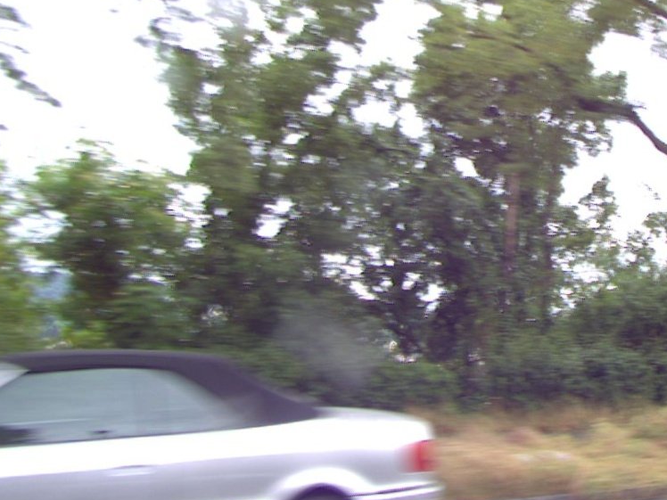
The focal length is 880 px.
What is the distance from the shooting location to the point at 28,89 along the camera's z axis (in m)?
9.19

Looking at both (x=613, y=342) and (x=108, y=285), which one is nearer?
(x=108, y=285)

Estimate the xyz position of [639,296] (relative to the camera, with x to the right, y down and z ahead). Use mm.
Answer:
(5376, 751, 14800)

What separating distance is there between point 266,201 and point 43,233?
2.93 m

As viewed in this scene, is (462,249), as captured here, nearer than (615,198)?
Yes

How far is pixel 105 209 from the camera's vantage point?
1253cm

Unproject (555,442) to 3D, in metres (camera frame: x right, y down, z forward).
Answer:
(2.36, 1.97, 9.04)

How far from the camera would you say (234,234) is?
40.2ft

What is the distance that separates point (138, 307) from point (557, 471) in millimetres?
5948

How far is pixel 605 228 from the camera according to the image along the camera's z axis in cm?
2489

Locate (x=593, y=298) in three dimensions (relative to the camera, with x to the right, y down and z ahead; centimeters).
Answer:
(492, 86, 1606)

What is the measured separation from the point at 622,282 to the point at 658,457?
238 inches

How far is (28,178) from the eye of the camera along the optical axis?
1360 centimetres

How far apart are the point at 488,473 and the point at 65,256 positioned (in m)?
7.45

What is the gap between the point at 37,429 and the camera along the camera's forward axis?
4.52 meters

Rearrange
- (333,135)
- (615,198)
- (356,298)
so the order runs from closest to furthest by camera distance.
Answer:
(333,135), (356,298), (615,198)

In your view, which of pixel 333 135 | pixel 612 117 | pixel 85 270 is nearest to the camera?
pixel 612 117

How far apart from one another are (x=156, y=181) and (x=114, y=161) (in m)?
1.14

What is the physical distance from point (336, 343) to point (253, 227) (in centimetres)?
200

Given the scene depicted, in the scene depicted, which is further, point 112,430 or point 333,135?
point 333,135

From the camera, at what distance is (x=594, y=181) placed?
802 inches

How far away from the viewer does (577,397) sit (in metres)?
13.2

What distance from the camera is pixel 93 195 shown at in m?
12.7
